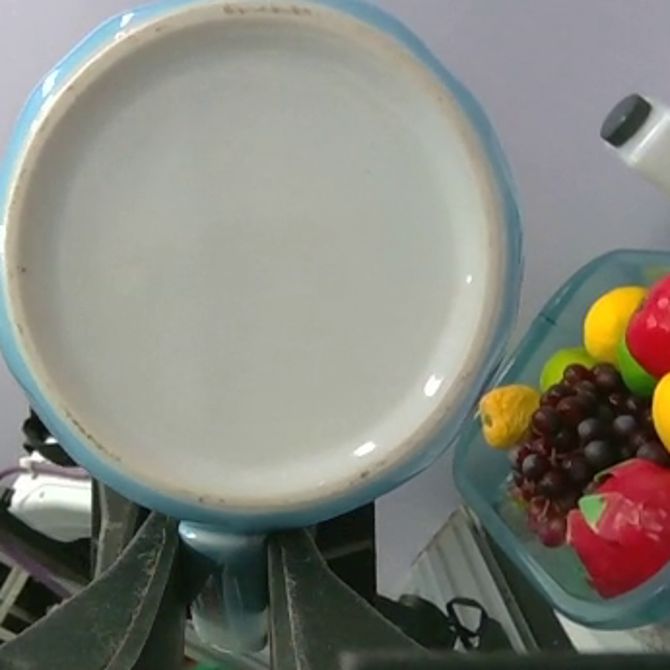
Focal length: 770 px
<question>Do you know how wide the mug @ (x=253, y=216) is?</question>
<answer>Probably around 0.079m.</answer>
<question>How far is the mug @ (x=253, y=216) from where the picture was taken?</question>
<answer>It's about 0.107m away.</answer>
